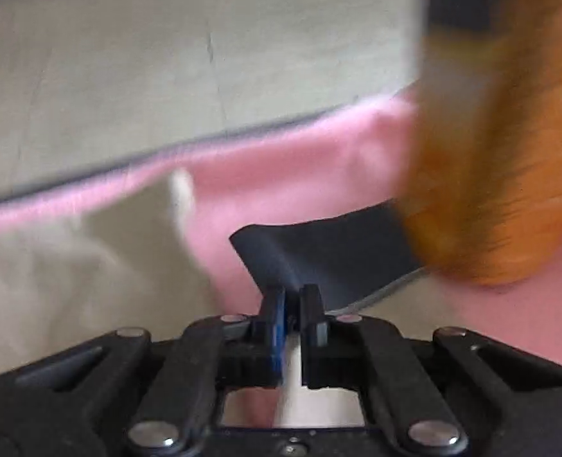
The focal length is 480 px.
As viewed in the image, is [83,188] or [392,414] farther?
[83,188]

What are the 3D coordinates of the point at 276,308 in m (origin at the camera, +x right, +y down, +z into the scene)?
(-0.001, 0.019, 0.113)

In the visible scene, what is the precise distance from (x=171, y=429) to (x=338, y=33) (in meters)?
1.102

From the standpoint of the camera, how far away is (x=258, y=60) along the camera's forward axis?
39.40 inches

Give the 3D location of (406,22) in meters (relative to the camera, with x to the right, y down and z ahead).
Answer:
(0.306, -0.498, 1.056)

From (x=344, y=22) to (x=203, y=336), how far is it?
1.120 metres

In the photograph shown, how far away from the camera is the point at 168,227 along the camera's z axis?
0.232 metres

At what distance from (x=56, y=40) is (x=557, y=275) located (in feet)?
4.547

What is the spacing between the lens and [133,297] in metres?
0.211

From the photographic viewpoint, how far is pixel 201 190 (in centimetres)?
24.6

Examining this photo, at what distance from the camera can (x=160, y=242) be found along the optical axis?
22.7cm

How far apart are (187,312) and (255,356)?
0.381 feet

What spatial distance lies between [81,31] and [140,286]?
4.138 feet

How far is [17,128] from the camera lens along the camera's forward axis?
95.5 centimetres

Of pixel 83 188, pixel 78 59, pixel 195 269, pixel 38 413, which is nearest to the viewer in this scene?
pixel 38 413

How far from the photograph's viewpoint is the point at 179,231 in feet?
0.756

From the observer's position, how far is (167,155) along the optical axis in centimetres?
26.0

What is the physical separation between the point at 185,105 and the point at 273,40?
28.6 cm

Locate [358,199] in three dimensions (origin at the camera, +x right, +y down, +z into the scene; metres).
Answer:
(0.038, -0.014, 0.232)

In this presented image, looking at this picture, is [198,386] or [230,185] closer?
[198,386]

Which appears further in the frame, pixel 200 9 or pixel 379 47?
pixel 200 9

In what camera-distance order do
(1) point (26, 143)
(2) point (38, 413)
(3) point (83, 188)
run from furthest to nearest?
(1) point (26, 143)
(3) point (83, 188)
(2) point (38, 413)

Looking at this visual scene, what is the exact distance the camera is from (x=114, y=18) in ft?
4.012
